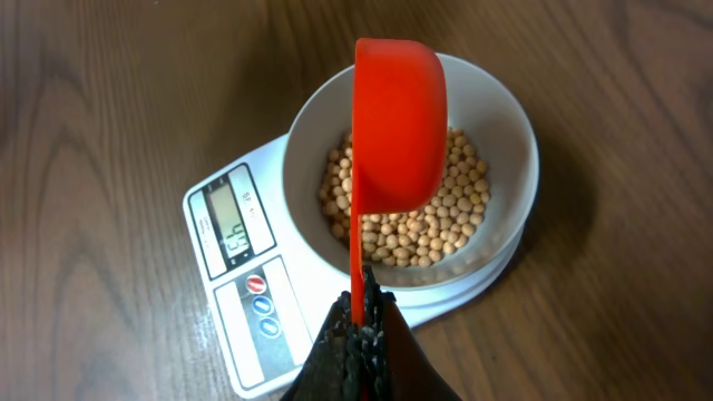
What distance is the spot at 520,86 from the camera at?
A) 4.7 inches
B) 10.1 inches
B
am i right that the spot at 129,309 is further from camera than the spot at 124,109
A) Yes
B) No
B
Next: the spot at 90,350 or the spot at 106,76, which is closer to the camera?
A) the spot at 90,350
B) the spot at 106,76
A
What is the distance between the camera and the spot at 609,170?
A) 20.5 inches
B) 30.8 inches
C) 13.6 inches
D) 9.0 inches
D
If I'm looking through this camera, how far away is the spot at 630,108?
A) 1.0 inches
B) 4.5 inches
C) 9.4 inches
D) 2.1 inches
C
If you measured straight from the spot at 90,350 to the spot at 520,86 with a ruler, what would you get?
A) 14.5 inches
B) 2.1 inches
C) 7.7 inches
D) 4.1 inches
A
